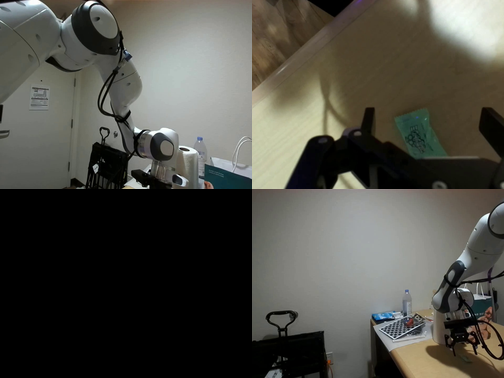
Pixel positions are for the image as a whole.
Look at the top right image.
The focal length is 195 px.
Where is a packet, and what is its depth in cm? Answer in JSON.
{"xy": [419, 135], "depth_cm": 20.1}
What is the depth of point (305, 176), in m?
0.08
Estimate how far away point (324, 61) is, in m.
0.22
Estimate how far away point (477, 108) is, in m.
0.19
